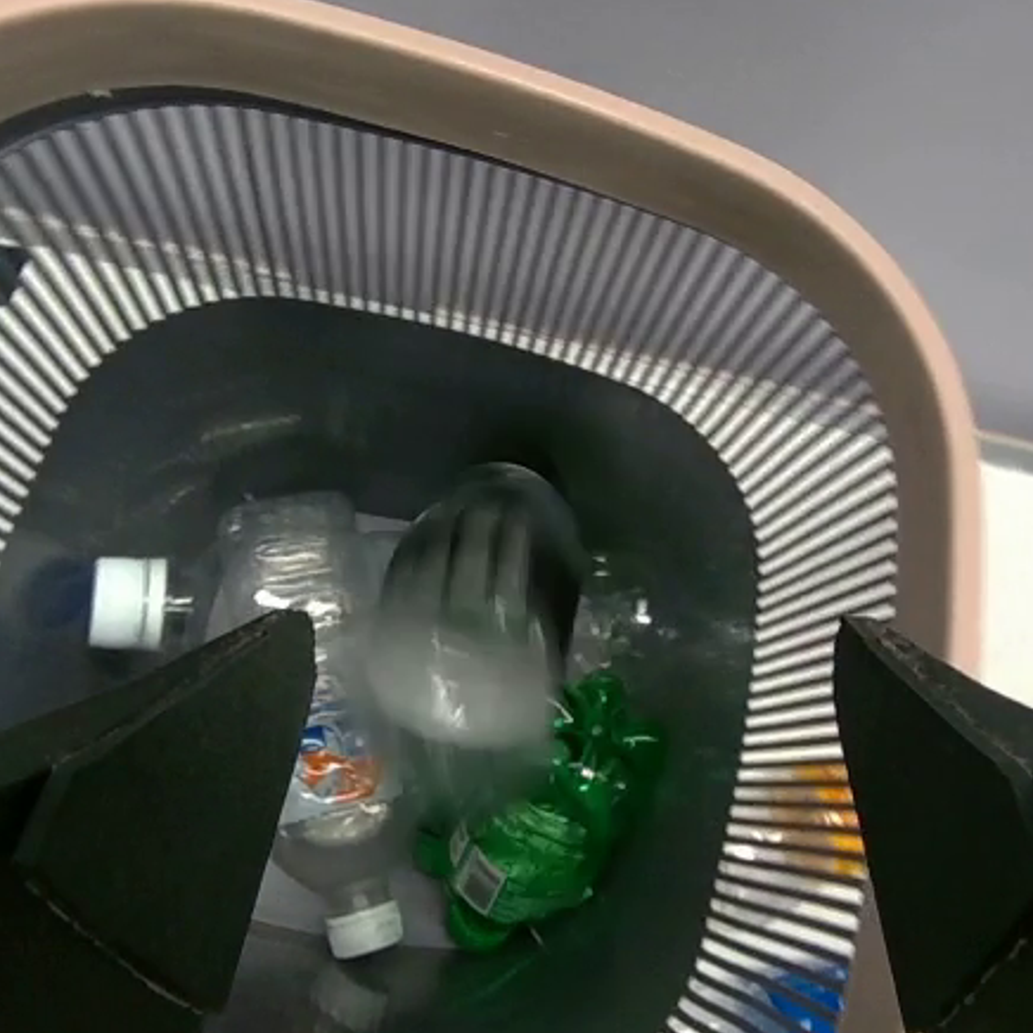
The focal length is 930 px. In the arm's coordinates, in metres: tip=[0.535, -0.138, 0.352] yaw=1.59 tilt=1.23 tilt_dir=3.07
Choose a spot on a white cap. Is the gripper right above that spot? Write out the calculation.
White cap: pixel (366, 932)
Spot straight below the gripper: (461, 746)
Error right in the picture ≈ -0.026 m
Error up in the picture ≈ -0.065 m
Picture right, in the arm's axes = (cos(yaw), sin(yaw)) = (cos(1.59), sin(1.59)) = (-0.019, 1.000)
Picture up, in the arm's axes = (-sin(yaw), cos(yaw)) = (-1.000, -0.019)
Move = error right · picture right + error up · picture up = -0.026 · (-0.019, 1.000) + (-0.065) · (-1.000, -0.019) = (0.065, -0.025) m
New position = tip + move = (0.535, -0.138) + (0.065, -0.025) = (0.600, -0.163) m
Length of the move = √(0.065² + (-0.025)²) = 0.070 m
Lined up (within 0.02 m)? 0.070 ≥ 0.02, so no
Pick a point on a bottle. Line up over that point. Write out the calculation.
Bottle: pixel (285, 553)
Spot straight below the gripper: (461, 746)
Error right in the picture ≈ -0.069 m
Error up in the picture ≈ 0.076 m
Picture right, in the arm's axes = (cos(yaw), sin(yaw)) = (cos(1.59), sin(1.59)) = (-0.019, 1.000)
Picture up, in the arm's axes = (-sin(yaw), cos(yaw)) = (-1.000, -0.019)
Move = error right · picture right + error up · picture up = -0.069 · (-0.019, 1.000) + 0.076 · (-1.000, -0.019) = (-0.075, -0.070) m
New position = tip + move = (0.535, -0.138) + (-0.075, -0.070) = (0.460, -0.208) m
Length of the move = √((-0.075)² + (-0.070)²) = 0.103 m
Lined up before the move (within 0.02 m)? 0.103 ≥ 0.02, so no
